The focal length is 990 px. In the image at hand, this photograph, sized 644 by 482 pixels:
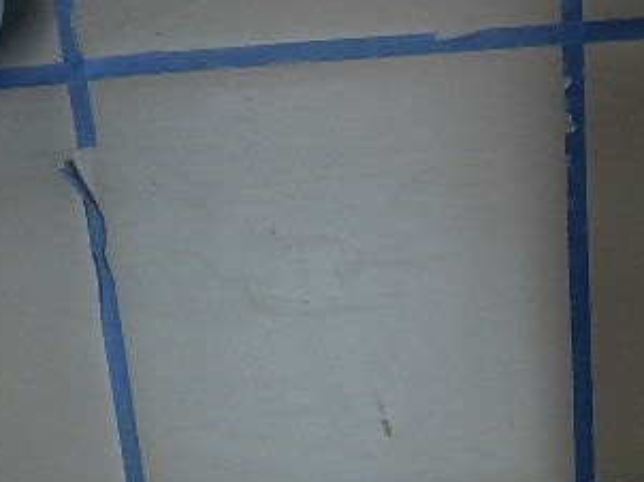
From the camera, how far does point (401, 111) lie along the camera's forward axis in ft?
1.567

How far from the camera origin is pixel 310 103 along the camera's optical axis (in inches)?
19.02

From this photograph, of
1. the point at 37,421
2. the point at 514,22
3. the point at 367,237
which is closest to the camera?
the point at 514,22

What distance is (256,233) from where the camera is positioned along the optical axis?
1.639ft

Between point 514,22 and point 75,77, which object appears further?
point 75,77

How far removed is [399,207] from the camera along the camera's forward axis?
0.487 meters

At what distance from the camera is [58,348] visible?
526mm

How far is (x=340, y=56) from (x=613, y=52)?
129 mm

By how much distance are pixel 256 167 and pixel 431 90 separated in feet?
0.306

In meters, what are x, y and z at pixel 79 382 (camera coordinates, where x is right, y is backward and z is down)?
(-0.126, -0.529, 0.074)

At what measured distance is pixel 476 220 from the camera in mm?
483

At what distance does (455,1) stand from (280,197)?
12.6 centimetres

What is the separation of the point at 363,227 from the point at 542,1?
0.137m

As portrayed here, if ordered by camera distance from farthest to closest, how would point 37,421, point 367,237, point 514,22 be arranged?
point 37,421, point 367,237, point 514,22

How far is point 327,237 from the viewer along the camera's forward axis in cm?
49.5

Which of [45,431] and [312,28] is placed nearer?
[312,28]

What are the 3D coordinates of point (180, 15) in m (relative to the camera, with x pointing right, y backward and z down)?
(-0.066, -0.483, -0.106)

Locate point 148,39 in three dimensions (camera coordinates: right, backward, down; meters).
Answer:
(-0.082, -0.488, -0.096)

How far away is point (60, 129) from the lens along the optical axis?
1.649ft

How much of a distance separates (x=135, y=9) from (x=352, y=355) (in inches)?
7.80

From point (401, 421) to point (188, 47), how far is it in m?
0.214

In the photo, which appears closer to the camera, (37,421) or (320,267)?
(320,267)

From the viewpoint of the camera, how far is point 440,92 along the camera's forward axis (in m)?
0.473
